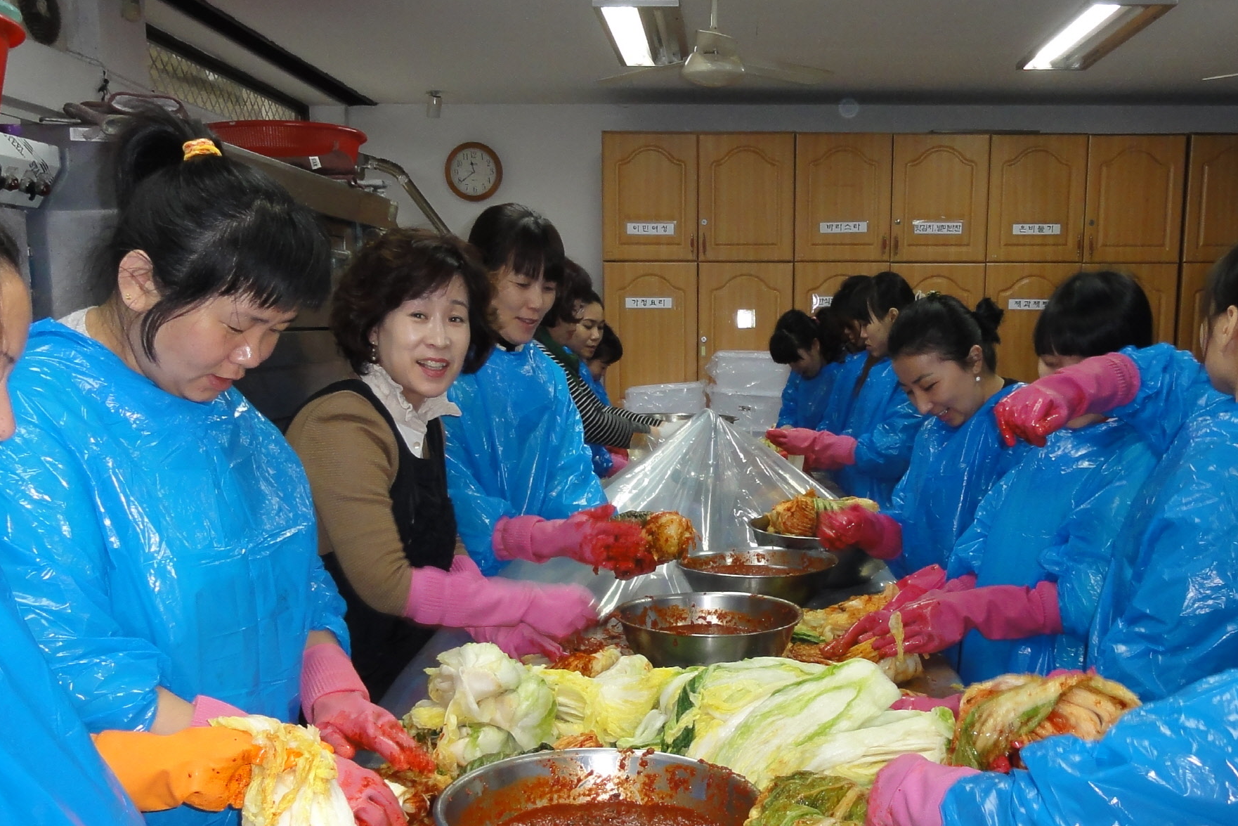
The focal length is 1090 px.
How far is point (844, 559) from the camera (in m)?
3.56
